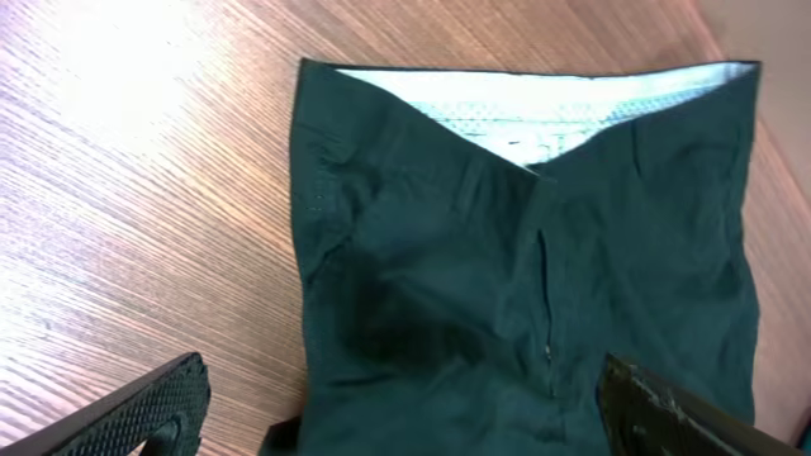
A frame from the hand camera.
- Looking down the gripper's axis, how far ahead of the tips is the black fabric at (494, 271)?
1: 0.197 m
2: 0.388 m
- 1
- Is the gripper to the left of the black fabric in the image?
1: No
2: Yes
- 2
